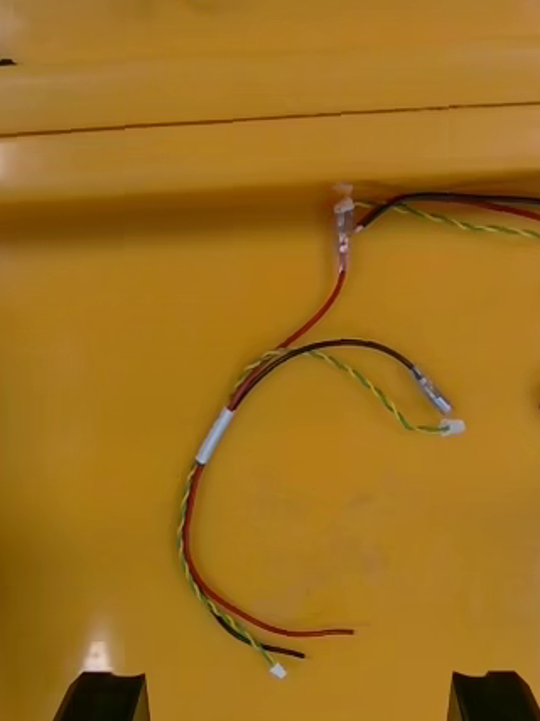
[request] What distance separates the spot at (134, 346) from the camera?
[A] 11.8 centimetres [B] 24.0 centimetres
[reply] [B] 24.0 centimetres
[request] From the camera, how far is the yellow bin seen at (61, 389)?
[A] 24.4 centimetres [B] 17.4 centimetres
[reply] [A] 24.4 centimetres
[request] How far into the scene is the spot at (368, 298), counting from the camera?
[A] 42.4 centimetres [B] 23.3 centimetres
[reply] [B] 23.3 centimetres
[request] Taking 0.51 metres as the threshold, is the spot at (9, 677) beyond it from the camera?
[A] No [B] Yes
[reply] [A] No
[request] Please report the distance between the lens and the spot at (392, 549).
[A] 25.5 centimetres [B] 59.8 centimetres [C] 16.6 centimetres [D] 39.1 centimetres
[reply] [A] 25.5 centimetres
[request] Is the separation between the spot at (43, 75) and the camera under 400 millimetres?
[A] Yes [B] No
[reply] [A] Yes
